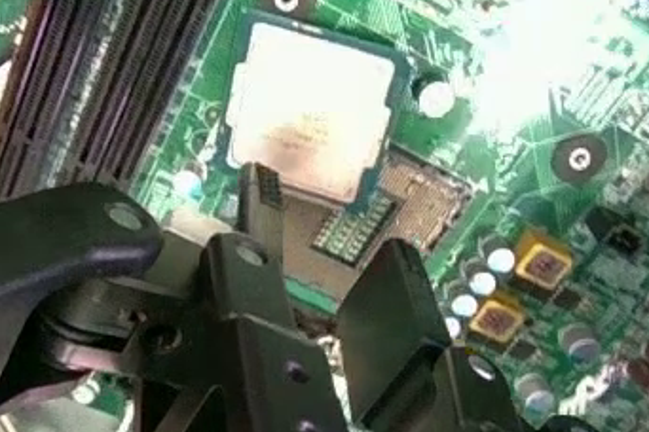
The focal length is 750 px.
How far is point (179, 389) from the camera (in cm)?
10.6
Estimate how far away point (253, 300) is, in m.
0.103
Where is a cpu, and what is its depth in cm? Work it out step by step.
Pixel: (317, 124)
Edge pixels: (229, 87), (389, 135)
Apparent size = √((389 - 229)² + (135 - 87)²) = 167 px
Physical size ≈ 3.6 cm
Distance = focal length × physical size / apparent size = 750 × 3.6 / 167 = 16.2 cm
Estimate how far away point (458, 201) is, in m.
0.175
